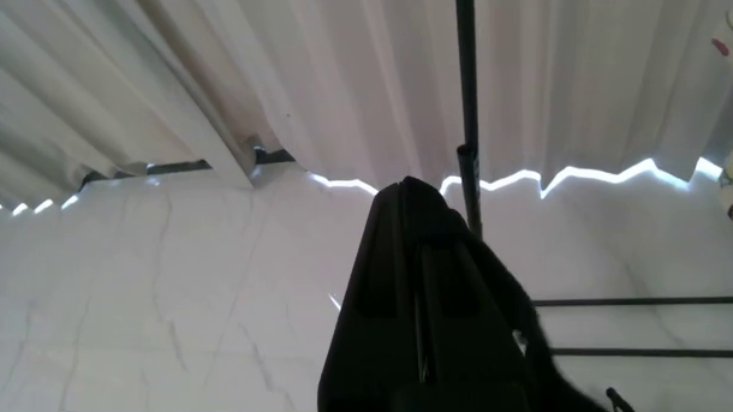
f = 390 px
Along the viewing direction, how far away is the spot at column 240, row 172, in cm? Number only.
168.7

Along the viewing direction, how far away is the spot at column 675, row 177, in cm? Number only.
126.6

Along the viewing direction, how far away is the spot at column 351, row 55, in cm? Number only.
120.6

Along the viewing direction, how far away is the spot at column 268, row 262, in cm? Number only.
147.4

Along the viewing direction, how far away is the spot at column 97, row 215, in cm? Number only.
189.6

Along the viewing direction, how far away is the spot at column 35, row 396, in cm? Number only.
138.0

